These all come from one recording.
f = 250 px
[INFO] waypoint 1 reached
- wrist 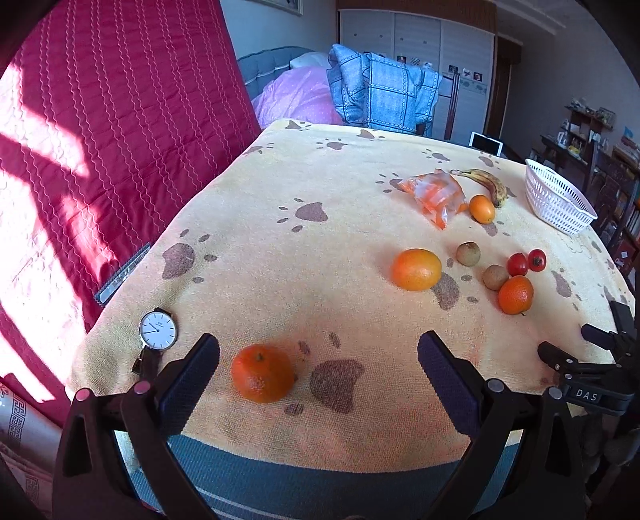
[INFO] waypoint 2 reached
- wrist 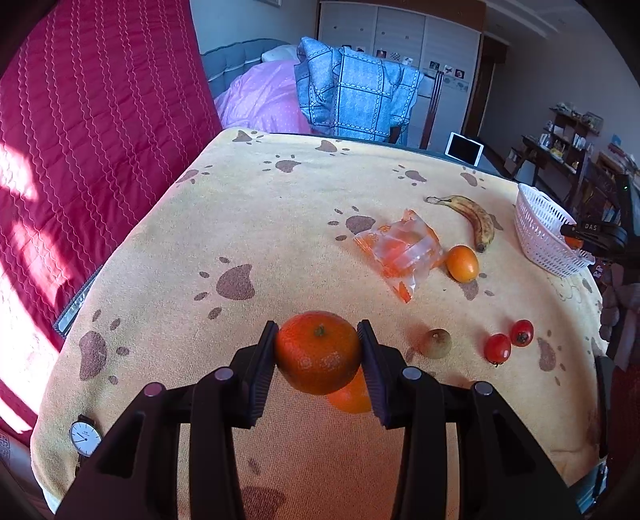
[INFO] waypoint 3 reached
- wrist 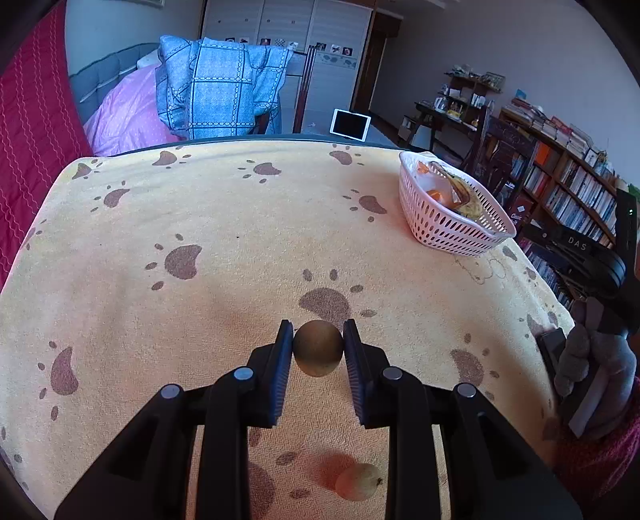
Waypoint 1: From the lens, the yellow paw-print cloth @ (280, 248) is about 0.24 m away.
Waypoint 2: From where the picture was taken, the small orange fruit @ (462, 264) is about 0.23 m away.
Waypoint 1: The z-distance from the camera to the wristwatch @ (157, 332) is 0.16 m.
